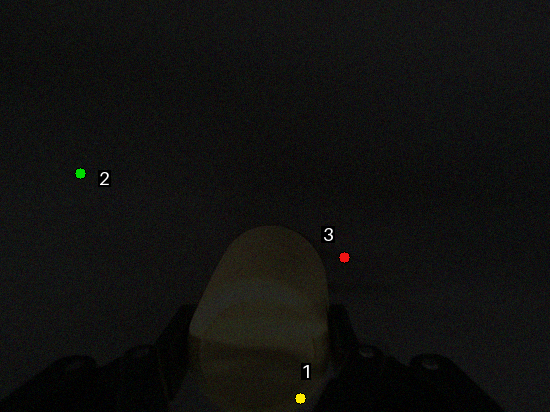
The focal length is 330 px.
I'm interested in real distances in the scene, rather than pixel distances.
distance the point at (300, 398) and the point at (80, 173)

~18.8 cm

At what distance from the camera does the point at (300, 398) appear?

~13.1 cm

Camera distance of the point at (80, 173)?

~21.5 cm

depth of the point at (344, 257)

~21.2 cm

